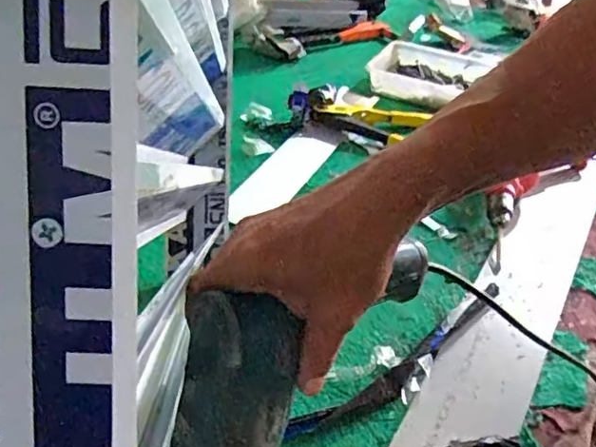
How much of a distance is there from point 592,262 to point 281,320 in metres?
0.599

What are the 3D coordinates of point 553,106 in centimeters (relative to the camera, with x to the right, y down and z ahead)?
(14.6, -6.6, 35.7)

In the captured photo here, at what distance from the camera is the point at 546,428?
0.589m

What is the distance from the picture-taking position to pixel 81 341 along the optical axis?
0.145m

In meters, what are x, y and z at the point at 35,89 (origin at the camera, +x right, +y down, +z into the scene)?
(-0.060, -0.031, 0.137)

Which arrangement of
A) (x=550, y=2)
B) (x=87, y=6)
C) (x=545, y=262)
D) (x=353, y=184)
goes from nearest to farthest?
1. (x=87, y=6)
2. (x=353, y=184)
3. (x=545, y=262)
4. (x=550, y=2)

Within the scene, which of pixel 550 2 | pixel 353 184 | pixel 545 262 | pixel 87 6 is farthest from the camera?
pixel 550 2

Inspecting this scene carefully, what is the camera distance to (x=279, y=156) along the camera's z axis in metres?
0.980

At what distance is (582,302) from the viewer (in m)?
0.740

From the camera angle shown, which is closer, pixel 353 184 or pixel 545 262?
pixel 353 184

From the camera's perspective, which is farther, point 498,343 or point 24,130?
point 498,343

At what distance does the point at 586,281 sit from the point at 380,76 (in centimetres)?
60.2

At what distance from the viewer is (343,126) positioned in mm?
1040

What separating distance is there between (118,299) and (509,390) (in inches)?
22.34

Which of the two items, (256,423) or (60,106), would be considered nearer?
(60,106)

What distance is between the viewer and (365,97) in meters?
1.160

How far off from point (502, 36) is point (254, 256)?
137.7 cm

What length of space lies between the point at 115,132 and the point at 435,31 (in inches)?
55.42

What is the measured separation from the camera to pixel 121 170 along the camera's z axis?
0.464 ft

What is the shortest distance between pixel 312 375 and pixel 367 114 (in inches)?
31.18

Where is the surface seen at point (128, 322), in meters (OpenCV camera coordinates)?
(-0.042, 0.025, 0.145)

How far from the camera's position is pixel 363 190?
1.095 ft

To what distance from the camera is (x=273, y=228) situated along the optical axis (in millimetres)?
332
